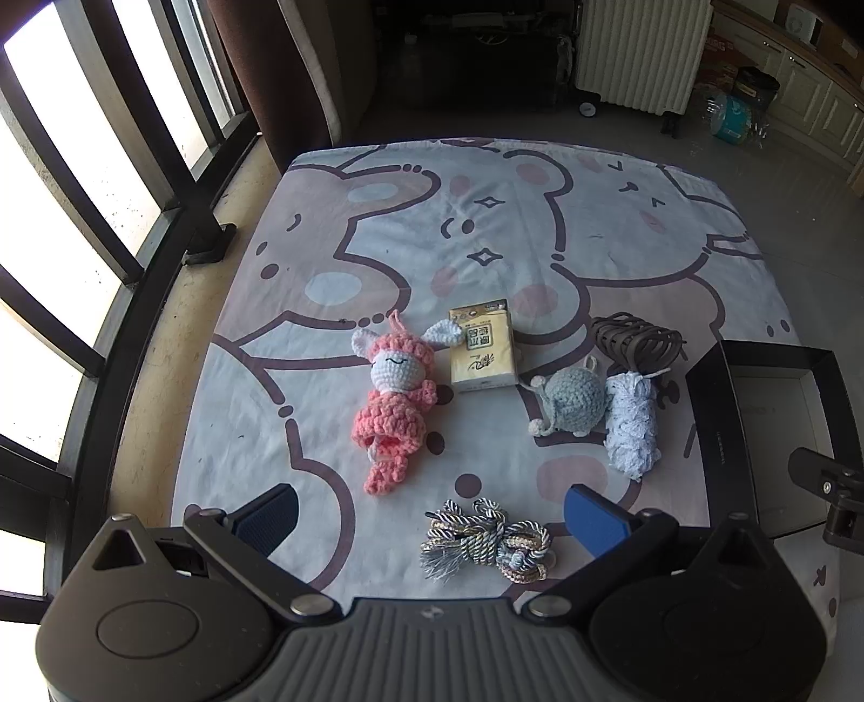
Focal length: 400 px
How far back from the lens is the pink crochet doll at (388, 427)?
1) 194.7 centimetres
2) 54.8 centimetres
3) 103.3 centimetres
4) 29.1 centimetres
4) 29.1 centimetres

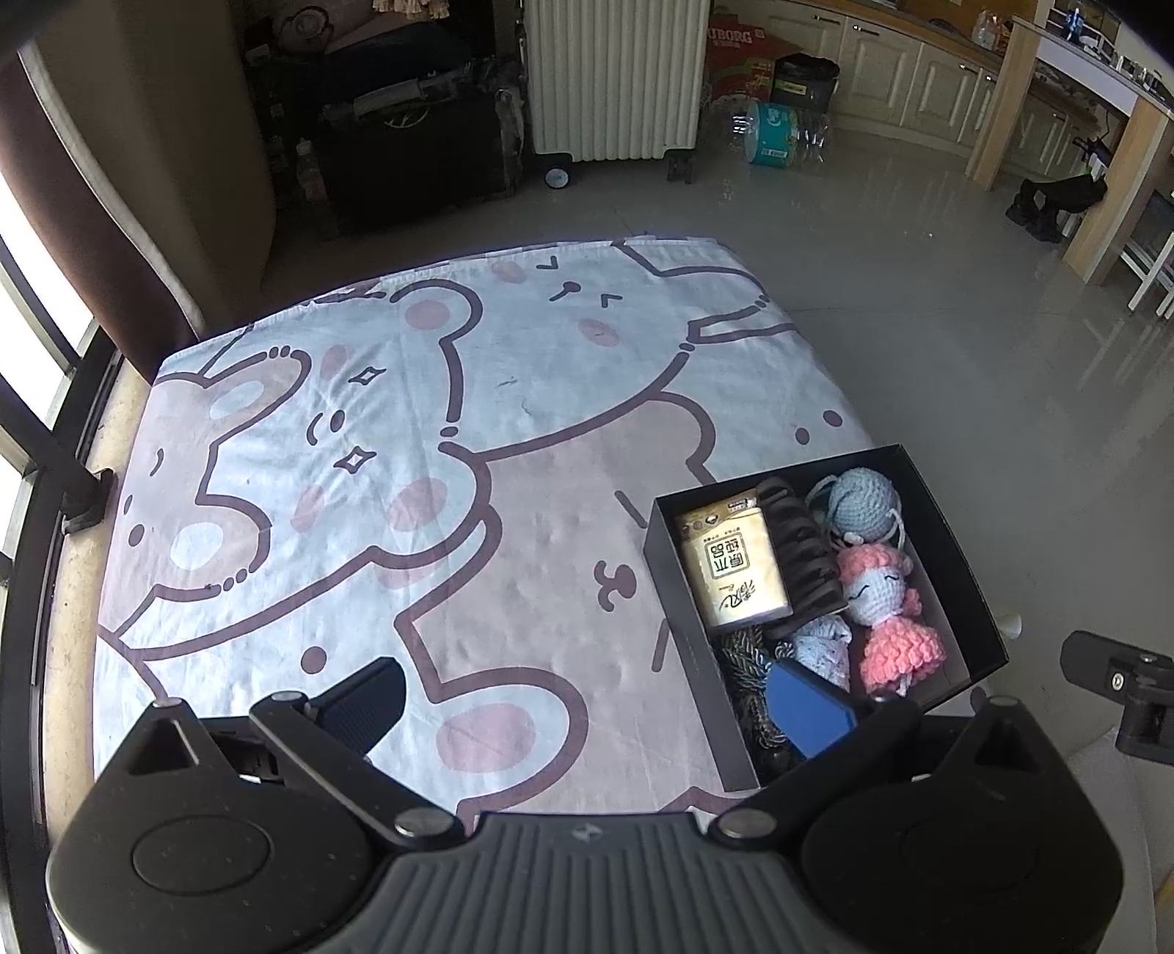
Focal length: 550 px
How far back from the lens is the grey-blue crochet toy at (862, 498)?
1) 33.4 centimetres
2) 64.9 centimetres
1) 33.4 centimetres

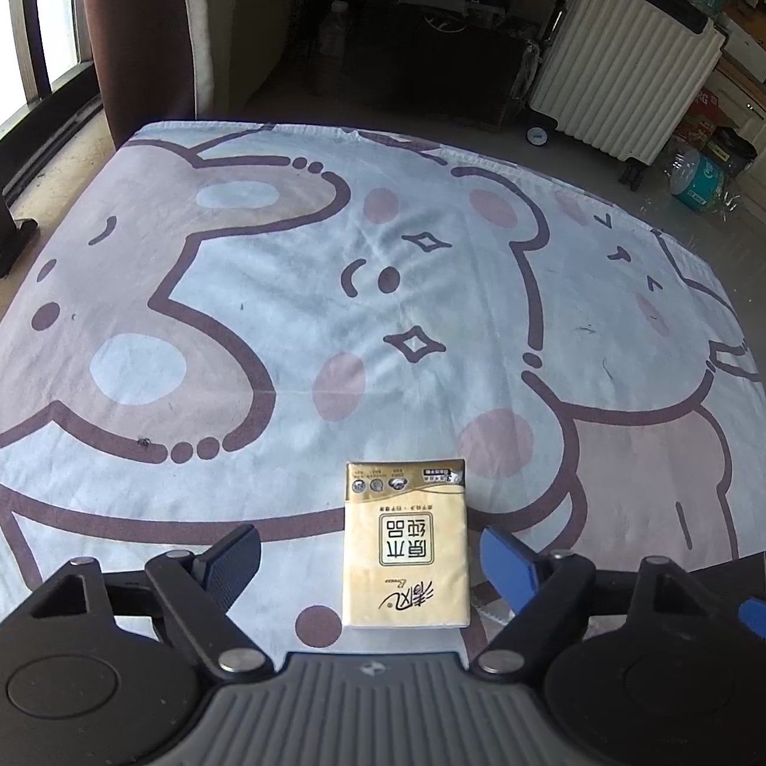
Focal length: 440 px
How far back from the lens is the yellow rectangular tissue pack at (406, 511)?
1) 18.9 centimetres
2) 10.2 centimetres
1) 18.9 centimetres

